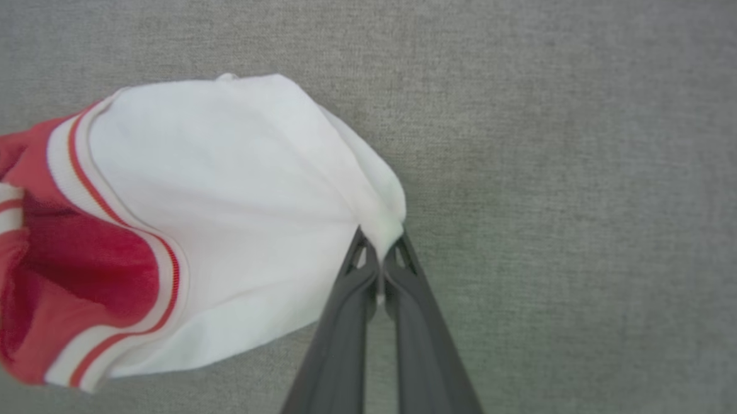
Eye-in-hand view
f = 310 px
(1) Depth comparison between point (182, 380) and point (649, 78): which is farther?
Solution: point (182, 380)
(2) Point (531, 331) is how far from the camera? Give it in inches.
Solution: 4.7
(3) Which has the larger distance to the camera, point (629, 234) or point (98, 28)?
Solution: point (98, 28)
